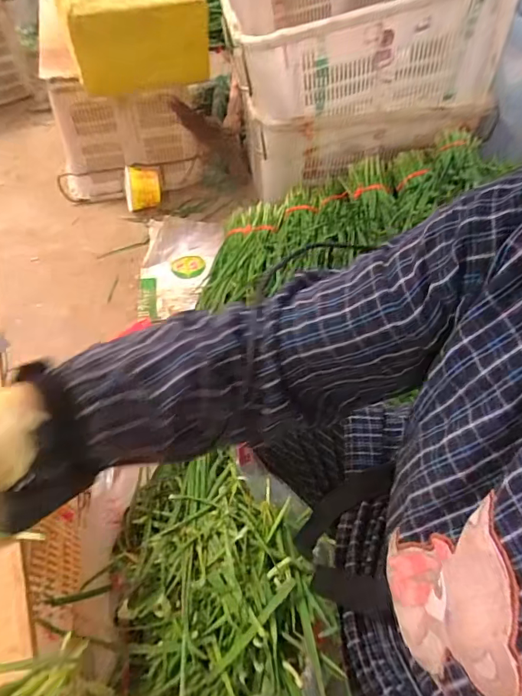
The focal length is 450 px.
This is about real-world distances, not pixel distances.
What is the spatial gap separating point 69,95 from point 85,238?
38.9 cm

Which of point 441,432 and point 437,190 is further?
point 437,190

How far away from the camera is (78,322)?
118.0 centimetres

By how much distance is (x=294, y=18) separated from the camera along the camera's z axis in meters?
1.364

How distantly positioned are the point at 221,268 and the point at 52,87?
71.4cm

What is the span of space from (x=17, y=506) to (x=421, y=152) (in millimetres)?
1233

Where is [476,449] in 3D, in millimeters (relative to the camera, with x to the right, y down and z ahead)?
(121, 57, 251)

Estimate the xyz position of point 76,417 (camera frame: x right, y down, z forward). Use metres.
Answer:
(-0.109, 0.041, 0.264)

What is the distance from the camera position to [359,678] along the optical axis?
0.412 metres

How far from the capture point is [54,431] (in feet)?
0.845

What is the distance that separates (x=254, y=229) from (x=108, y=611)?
37.15 inches

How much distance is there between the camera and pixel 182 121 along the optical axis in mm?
1435

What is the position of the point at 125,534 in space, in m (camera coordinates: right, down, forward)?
(-0.216, 0.297, 0.713)

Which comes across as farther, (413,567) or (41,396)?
(413,567)

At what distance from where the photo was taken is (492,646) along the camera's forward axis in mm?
206

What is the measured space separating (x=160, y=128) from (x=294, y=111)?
496 mm

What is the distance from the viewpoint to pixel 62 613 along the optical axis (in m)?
0.616

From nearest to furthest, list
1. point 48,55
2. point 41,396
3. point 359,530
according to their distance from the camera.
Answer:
point 41,396 → point 359,530 → point 48,55

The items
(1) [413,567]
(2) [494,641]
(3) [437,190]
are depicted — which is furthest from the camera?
(3) [437,190]

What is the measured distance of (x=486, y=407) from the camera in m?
0.243

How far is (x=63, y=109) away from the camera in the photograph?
1.263 m

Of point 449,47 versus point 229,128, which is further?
point 229,128

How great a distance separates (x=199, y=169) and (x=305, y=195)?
44.4 centimetres
